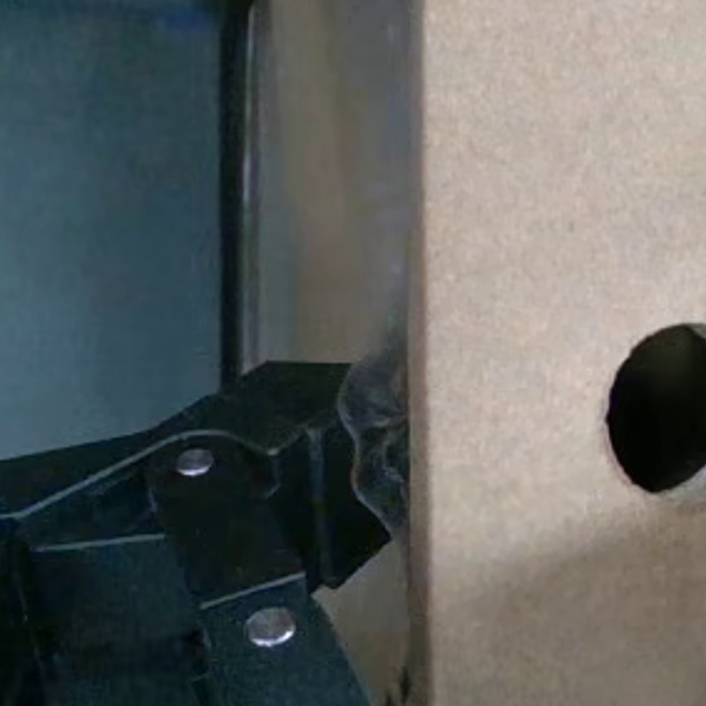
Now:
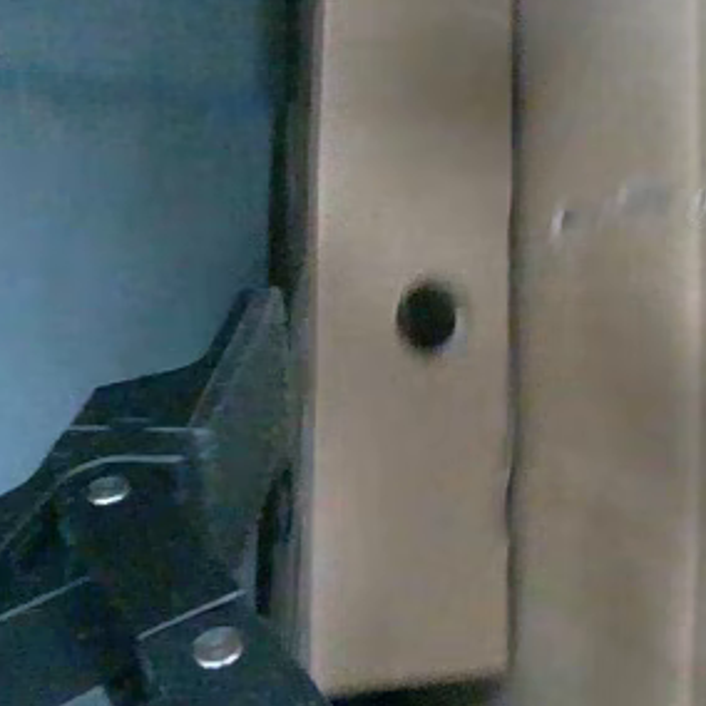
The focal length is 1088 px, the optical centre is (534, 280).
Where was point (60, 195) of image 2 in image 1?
[15, 110]
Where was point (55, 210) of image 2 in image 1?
[11, 125]
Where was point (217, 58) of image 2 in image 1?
out of view
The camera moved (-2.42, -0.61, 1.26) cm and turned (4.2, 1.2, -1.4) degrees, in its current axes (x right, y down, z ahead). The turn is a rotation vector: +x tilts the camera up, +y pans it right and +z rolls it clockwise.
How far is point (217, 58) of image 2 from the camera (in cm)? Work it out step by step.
Same point in image 1: out of view, so can't triangulate
Estimated depth ≈ 30.0 cm
